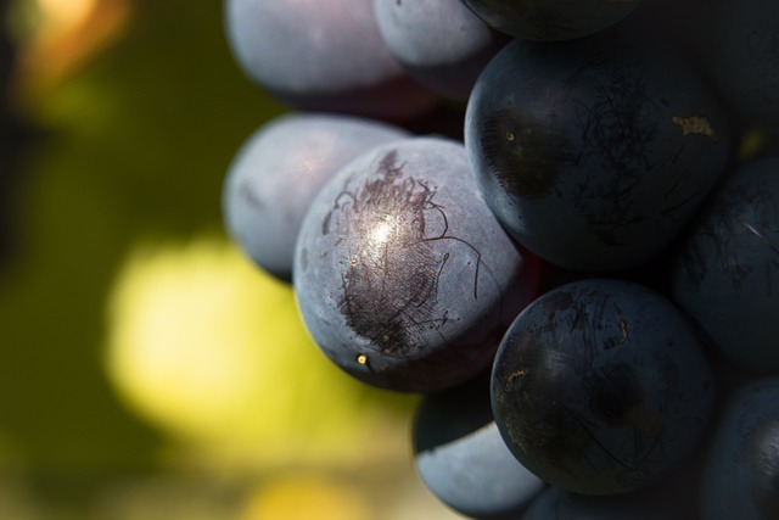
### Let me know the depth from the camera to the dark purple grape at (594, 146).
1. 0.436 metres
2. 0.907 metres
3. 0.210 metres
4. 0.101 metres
4.

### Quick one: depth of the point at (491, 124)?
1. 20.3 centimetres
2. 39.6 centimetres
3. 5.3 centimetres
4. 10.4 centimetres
4.

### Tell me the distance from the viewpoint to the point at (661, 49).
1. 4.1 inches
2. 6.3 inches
1.

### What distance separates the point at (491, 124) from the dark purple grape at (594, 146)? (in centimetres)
0.8 centimetres

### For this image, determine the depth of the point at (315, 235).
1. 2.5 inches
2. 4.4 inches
2.

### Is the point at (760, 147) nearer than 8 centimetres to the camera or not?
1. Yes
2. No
2.

